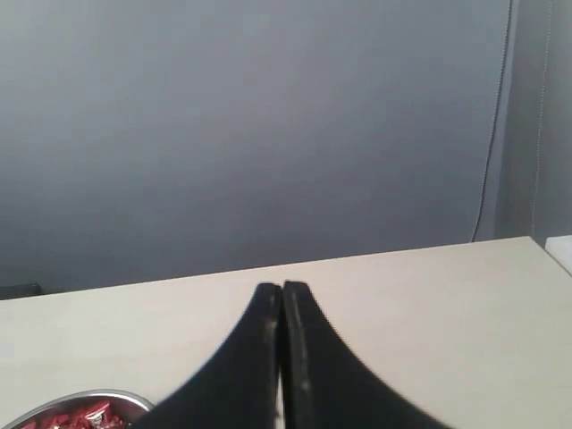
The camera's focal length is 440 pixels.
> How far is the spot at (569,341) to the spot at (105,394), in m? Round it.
0.54
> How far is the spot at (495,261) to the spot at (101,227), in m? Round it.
0.78
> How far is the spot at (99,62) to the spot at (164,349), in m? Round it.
0.53
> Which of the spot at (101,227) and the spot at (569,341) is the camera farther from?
spot at (101,227)
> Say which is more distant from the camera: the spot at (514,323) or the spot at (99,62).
spot at (99,62)
